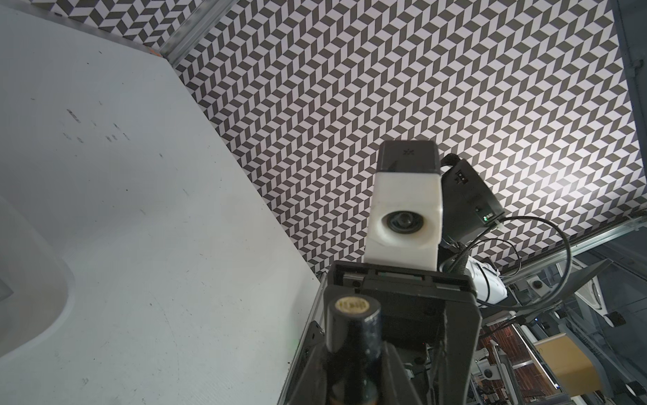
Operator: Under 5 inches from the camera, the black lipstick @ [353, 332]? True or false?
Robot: True.
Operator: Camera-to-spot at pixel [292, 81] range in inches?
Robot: 26.1 inches.
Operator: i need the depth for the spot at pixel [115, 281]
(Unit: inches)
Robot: 12.8 inches.
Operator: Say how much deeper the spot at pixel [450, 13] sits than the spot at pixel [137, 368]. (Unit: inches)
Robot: 10.2 inches.
